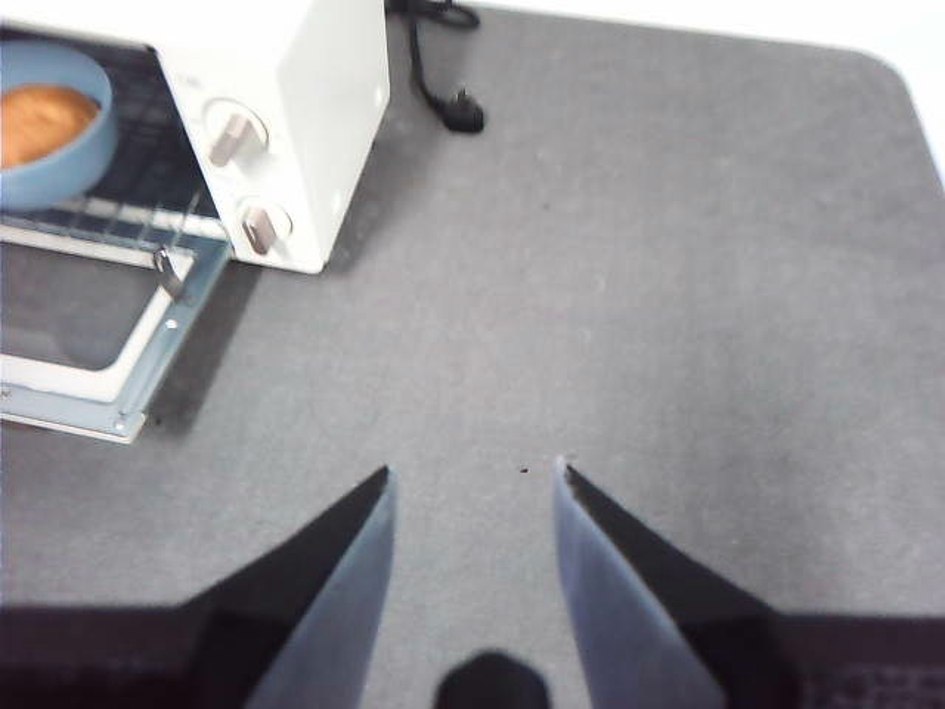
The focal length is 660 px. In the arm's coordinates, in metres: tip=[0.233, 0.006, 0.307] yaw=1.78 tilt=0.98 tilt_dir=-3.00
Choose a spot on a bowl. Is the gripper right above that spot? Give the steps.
Bowl: at (89, 148)
Going straight down, the gripper lands at: (427, 696)
Offset right in the image: about -0.222 m
Offset up in the image: about 0.273 m
Image right, in the arm's axes = (cos(yaw), sin(yaw)) = (cos(1.78), sin(1.78)) = (-0.208, 0.978)
Image up, in the arm's axes = (-sin(yaw), cos(yaw)) = (-0.978, -0.208)
Move = offset right * image right + offset up * image up = -0.222 * (-0.208, 0.978) + 0.273 * (-0.978, -0.208) = (-0.221, -0.274) m
Goal = tip + move = (0.233, 0.006) + (-0.221, -0.274) = (0.012, -0.268) m
Distance to move = sqrt((-0.221)^2 + (-0.274)^2) = 0.352 m
Lined up (within 0.02 m)? 0.352 >= 0.02, so no
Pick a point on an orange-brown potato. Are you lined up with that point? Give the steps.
Orange-brown potato: at (45, 121)
Going straight down, the gripper lands at: (427, 696)
Offset right in the image: about -0.250 m
Offset up in the image: about 0.286 m
Image right, in the arm's axes = (cos(yaw), sin(yaw)) = (cos(1.78), sin(1.78)) = (-0.208, 0.978)
Image up, in the arm's axes = (-sin(yaw), cos(yaw)) = (-0.978, -0.208)
Move = offset right * image right + offset up * image up = -0.250 * (-0.208, 0.978) + 0.286 * (-0.978, -0.208) = (-0.228, -0.304) m
Goal = tip + move = (0.233, 0.006) + (-0.228, -0.304) = (0.005, -0.298) m
Distance to move = sqrt((-0.228)^2 + (-0.304)^2) = 0.380 m
Lined up (within 0.02 m)? 0.380 >= 0.02, so no
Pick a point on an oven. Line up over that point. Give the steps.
Oven: at (318, 104)
Going straight down, the gripper lands at: (427, 696)
Offset right in the image: about -0.089 m
Offset up in the image: about 0.304 m
Image right, in the arm's axes = (cos(yaw), sin(yaw)) = (cos(1.78), sin(1.78)) = (-0.208, 0.978)
Image up, in the arm's axes = (-sin(yaw), cos(yaw)) = (-0.978, -0.208)
Move = offset right * image right + offset up * image up = -0.089 * (-0.208, 0.978) + 0.304 * (-0.978, -0.208) = (-0.279, -0.150) m
Goal = tip + move = (0.233, 0.006) + (-0.279, -0.150) = (-0.046, -0.144) m
Distance to move = sqrt((-0.279)^2 + (-0.150)^2) = 0.317 m
Lined up before moving (within 0.02 m)? 0.317 >= 0.02, so no
